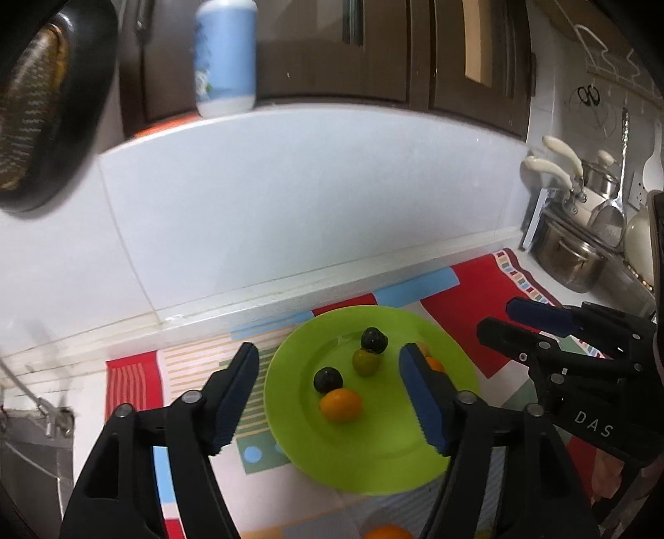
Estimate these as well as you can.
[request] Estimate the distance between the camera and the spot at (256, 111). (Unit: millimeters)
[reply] 183 mm
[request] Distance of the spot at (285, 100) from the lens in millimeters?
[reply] 231 mm
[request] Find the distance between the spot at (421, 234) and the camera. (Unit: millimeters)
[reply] 348 mm
